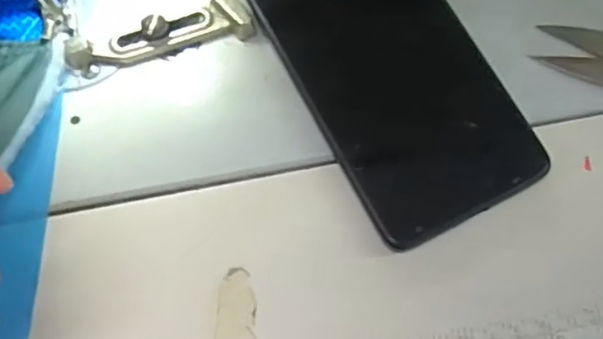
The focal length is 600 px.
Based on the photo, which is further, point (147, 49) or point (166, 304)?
point (147, 49)

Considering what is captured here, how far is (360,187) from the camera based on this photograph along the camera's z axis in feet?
0.799

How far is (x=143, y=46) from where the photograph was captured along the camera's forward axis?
0.272m

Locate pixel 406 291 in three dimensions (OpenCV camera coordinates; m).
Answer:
(0.042, 0.049, 0.237)

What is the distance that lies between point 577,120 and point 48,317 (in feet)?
0.769

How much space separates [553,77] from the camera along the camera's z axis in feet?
0.874

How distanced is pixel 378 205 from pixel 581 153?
9.3 centimetres

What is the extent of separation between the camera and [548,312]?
0.765 ft

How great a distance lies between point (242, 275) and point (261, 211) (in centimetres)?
2.8

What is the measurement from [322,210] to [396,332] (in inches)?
2.28

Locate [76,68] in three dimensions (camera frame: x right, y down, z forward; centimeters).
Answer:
(-9.9, -4.4, 27.4)

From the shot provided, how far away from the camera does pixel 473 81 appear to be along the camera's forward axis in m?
0.250

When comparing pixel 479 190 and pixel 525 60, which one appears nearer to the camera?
pixel 479 190

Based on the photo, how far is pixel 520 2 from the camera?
28.1 centimetres

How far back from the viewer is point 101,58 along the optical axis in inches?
10.76

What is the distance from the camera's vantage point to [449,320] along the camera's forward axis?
233 mm

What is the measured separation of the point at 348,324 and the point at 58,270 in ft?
0.388

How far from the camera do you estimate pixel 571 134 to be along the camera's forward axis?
0.844ft

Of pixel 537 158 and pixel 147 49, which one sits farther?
pixel 147 49

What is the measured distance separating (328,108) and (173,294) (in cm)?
9.9

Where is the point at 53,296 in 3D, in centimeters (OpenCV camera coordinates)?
(-9.8, 5.0, 24.2)
